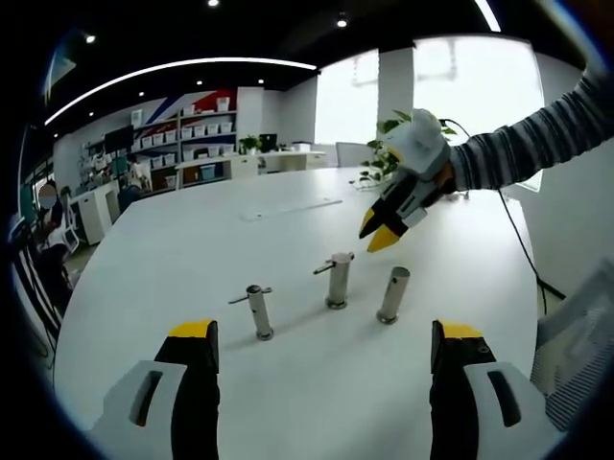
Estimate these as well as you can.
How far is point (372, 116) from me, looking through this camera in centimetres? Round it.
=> 285cm
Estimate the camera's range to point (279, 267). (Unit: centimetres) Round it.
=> 29cm
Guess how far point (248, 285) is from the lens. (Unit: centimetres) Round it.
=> 25cm
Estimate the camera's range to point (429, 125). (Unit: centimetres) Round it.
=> 17cm
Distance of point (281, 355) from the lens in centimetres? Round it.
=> 16cm
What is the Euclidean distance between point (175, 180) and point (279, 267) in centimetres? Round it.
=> 480cm
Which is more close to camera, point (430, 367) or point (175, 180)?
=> point (430, 367)
